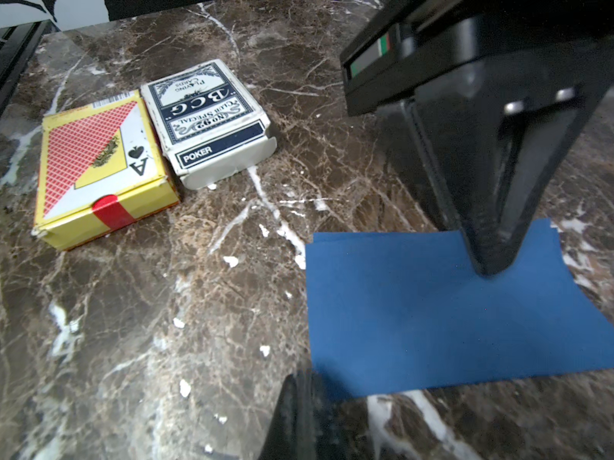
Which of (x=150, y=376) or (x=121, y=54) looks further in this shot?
(x=121, y=54)

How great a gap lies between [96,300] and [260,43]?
0.855ft

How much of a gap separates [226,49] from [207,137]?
16.2cm

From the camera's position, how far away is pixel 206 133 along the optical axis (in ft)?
0.52

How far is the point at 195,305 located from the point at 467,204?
0.12m

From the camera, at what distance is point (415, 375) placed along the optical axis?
99mm

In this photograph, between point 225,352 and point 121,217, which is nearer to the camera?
point 225,352

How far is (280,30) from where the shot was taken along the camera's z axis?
28.3cm

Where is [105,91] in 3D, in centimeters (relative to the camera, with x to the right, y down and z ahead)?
(-18.3, -11.7, 23.1)

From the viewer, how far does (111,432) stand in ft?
0.31

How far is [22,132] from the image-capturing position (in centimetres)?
20.3

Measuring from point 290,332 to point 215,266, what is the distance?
0.164 feet

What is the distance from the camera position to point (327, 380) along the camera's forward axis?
0.10 m

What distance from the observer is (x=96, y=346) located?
0.11m

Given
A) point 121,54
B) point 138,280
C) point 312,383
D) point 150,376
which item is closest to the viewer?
point 312,383

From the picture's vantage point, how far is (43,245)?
141 millimetres

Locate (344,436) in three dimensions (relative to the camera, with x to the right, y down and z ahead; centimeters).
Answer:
(1.3, 6.9, 9.1)

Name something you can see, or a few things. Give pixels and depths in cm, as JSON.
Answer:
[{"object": "blue paper", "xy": [452, 318], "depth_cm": 10.9}, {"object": "yellow-red box", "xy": [94, 167], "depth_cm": 14.7}, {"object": "blue-white box", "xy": [205, 119], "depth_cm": 16.6}]
